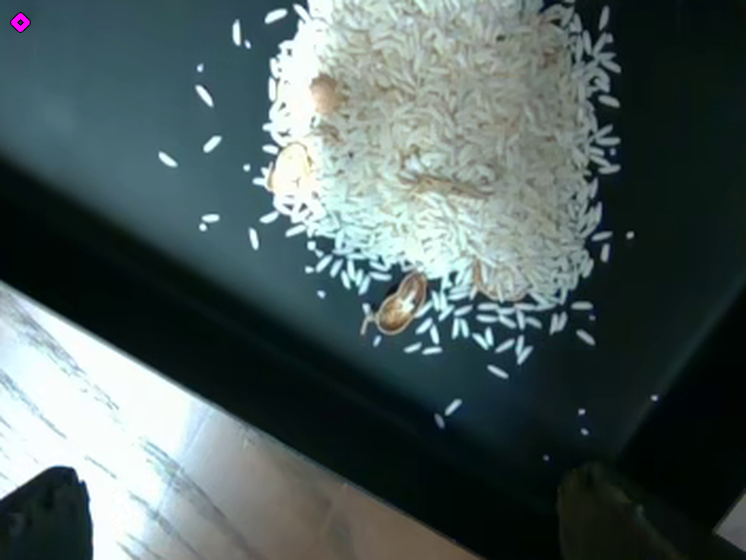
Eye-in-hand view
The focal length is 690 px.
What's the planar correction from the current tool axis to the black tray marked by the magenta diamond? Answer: Left by 8.7 centimetres, up by 4.6 centimetres.
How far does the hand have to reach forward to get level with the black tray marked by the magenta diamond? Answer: Roughly 13.7 centimetres.
